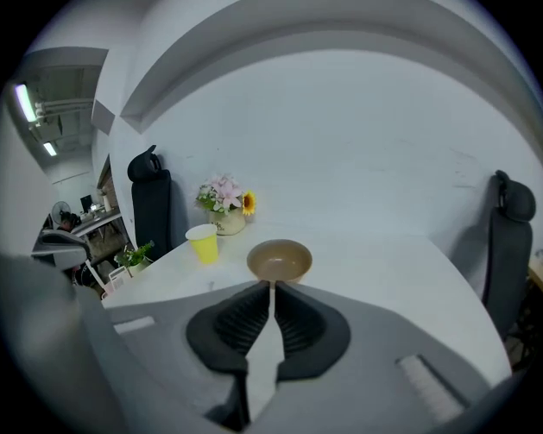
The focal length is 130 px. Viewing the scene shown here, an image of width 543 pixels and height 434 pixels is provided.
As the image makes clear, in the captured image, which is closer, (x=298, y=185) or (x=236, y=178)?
(x=298, y=185)

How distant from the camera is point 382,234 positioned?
1.089 feet

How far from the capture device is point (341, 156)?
1.022 feet

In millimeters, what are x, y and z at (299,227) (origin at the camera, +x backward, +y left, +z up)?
(-428, -95, -35)

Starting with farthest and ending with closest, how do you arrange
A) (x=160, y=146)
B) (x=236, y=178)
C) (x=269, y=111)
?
1. (x=160, y=146)
2. (x=236, y=178)
3. (x=269, y=111)

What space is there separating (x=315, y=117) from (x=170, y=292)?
53.6 cm

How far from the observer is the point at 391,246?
275 mm

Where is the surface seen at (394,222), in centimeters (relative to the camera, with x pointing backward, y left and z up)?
(-31.2, -38.1, -1.6)

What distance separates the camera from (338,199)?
14.03 inches

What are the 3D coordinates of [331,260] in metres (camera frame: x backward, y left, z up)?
(-0.269, -0.133, -0.097)

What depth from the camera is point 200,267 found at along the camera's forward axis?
0.270 m

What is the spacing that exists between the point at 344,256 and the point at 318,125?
0.347 m

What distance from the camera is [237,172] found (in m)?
0.441

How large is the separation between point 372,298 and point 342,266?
0.092 metres

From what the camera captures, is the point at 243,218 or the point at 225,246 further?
the point at 243,218

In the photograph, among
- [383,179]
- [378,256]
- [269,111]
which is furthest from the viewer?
[269,111]

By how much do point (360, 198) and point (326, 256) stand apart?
20.0 cm

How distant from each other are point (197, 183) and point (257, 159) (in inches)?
12.45

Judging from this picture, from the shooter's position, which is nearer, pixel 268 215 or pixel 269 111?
pixel 269 111

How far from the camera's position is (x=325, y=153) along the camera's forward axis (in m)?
0.323

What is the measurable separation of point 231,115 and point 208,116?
11.5 cm

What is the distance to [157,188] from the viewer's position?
0.521m

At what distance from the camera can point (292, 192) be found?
15.76 inches
